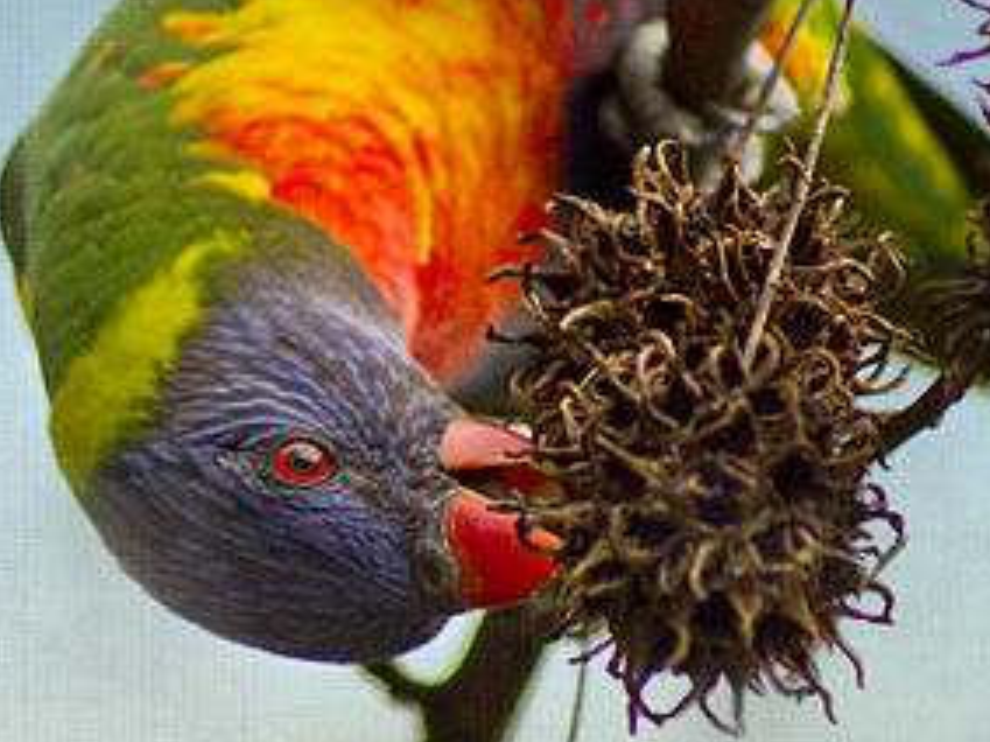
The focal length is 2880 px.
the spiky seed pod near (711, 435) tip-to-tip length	4 centimetres
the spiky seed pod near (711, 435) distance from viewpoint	19 centimetres
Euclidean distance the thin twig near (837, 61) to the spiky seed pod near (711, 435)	3 centimetres
